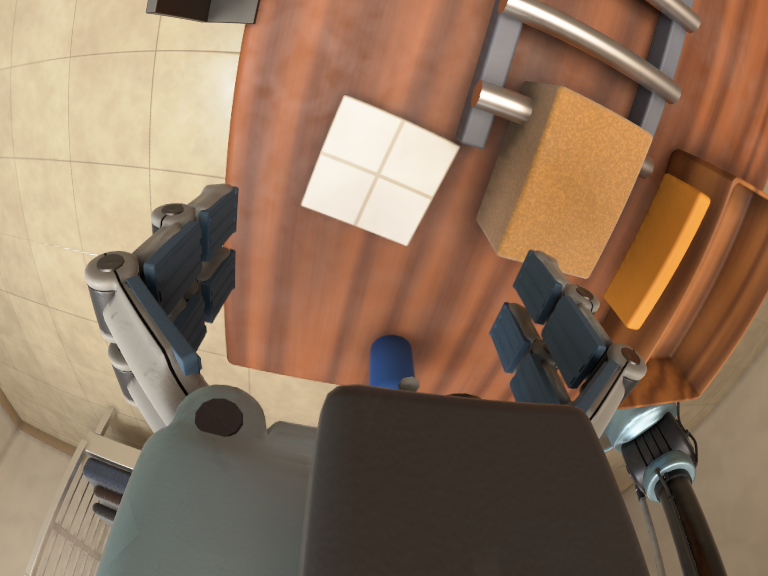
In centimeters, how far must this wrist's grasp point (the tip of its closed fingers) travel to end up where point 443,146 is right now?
16.4

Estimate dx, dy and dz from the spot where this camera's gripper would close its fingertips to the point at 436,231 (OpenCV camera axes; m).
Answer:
(0.049, -0.041, 0.168)

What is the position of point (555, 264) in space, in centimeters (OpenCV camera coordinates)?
(7.0, -1.0, 13.7)

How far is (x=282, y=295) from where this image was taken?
0.354 metres

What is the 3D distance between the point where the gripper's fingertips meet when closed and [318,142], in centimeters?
17.1

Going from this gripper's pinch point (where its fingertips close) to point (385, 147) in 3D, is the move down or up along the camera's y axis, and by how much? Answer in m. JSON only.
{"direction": "up", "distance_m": 0.101}

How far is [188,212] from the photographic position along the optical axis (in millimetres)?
101

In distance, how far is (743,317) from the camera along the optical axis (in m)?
0.290

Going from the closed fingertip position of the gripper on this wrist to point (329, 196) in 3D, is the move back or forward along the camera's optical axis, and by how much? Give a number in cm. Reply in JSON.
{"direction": "forward", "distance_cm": 14.0}

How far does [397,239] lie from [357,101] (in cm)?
12.2

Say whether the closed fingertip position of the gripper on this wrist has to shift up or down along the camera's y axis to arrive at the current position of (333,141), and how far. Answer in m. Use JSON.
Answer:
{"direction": "up", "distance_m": 0.105}

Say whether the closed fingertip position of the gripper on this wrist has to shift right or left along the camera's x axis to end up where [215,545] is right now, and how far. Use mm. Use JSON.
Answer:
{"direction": "left", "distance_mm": 17}

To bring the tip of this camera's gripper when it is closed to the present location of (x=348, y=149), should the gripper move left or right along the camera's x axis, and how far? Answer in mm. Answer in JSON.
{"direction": "left", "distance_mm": 25}

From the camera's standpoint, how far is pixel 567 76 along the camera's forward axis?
0.778 feet

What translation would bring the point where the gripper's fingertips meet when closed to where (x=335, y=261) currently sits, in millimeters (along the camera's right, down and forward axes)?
(-42, -16, 184)

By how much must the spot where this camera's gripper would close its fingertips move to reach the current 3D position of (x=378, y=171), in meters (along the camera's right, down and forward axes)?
(-0.002, -0.084, 0.130)

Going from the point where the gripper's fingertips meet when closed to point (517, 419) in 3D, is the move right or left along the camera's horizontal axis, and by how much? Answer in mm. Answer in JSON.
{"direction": "right", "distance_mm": 16}

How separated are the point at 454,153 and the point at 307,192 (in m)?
0.123

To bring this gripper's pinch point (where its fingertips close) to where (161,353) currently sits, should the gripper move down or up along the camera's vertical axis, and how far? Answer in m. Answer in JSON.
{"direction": "down", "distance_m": 0.021}

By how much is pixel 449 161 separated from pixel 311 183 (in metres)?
0.113
